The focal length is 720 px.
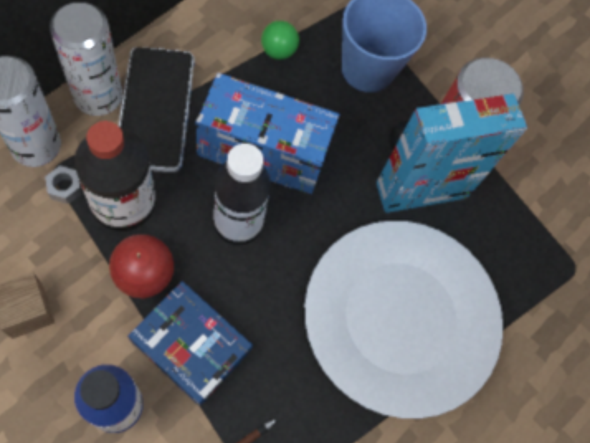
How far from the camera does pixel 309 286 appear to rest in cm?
72.0

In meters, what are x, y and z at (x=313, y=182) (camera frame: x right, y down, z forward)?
(0.019, -0.040, 0.744)

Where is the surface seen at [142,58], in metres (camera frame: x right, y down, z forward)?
(-0.171, -0.183, 0.800)

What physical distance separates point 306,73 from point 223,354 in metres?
0.341

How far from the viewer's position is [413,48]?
0.772 m

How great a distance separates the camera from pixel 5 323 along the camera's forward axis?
64.9 cm

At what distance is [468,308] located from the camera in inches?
29.03

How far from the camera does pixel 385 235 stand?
75.2cm

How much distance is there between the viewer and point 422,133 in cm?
63.2

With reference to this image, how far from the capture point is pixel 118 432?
0.660 metres

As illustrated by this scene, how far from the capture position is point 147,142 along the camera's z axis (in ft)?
2.505

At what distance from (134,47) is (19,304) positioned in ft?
1.074

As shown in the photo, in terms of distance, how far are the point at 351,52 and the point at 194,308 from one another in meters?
0.315

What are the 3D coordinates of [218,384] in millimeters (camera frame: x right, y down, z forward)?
(-72, 154, 680)

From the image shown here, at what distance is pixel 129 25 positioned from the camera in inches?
49.59

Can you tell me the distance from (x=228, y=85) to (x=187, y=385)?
0.297 meters
